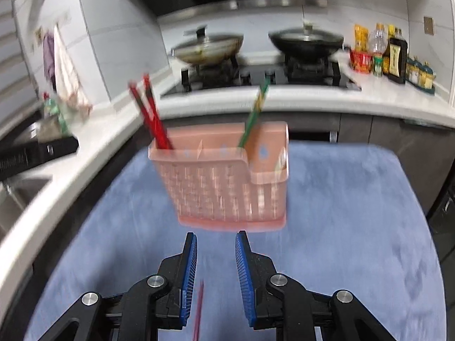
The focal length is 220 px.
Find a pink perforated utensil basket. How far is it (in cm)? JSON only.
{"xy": [218, 188], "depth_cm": 29.4}
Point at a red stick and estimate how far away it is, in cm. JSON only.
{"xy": [199, 310], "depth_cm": 25.9}
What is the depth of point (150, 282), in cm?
7.6
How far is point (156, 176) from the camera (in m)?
0.50
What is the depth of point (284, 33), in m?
0.72
